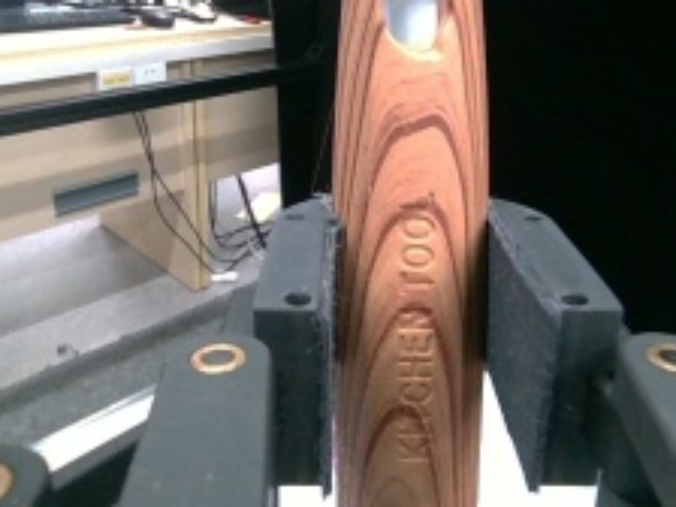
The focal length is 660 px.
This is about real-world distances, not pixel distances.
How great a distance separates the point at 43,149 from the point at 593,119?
1170 millimetres

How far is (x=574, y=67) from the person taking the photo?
1.193 meters

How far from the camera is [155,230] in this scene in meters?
1.993

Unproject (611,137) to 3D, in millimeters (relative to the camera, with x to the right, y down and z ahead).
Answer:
(505, -216, 1196)

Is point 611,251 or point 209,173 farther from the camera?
point 209,173

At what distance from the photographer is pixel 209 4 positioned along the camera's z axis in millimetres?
1863

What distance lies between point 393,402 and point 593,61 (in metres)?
1.215

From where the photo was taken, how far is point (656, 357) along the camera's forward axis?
70 millimetres

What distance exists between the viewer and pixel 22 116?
3.509 feet

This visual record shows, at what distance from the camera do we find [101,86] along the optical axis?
1462mm

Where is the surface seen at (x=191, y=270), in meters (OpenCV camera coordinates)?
(-0.430, 0.047, 1.933)

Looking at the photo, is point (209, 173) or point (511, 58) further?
point (209, 173)

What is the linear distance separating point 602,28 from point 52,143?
3.857ft

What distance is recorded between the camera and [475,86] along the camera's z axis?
0.098 metres

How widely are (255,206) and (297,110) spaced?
678 millimetres

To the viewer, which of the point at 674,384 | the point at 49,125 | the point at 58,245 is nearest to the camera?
the point at 674,384

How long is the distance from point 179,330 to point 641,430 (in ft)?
5.863

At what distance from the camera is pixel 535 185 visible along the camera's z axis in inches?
52.88

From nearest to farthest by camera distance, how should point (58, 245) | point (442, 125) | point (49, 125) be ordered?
point (442, 125) → point (49, 125) → point (58, 245)

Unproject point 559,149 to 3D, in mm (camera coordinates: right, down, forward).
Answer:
(436, -206, 1275)

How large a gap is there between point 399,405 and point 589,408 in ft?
0.101

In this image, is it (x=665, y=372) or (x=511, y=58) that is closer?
(x=665, y=372)

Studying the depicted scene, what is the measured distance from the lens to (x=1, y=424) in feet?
4.803
